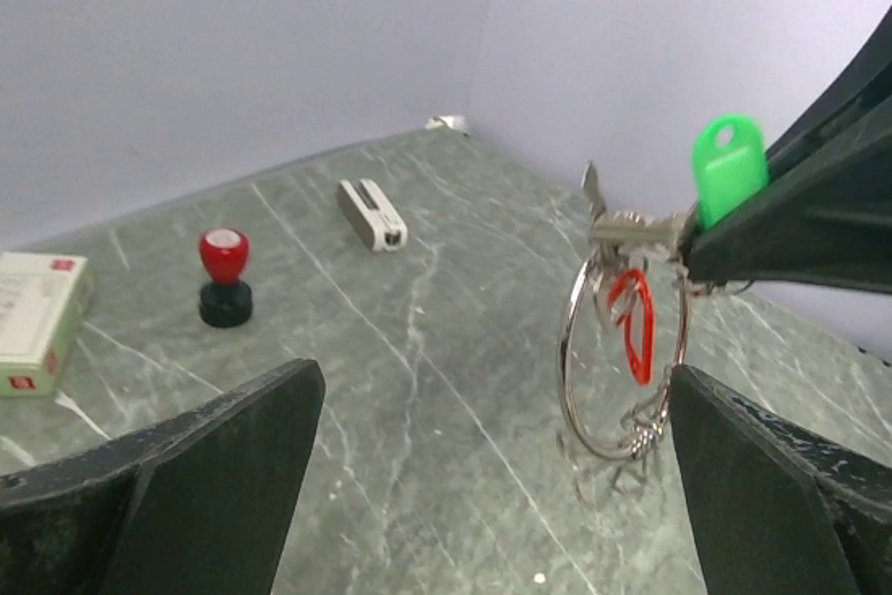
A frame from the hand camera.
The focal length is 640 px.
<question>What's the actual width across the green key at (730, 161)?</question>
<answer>roughly 0.020 meters</answer>
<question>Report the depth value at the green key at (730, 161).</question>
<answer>roughly 0.179 meters</answer>
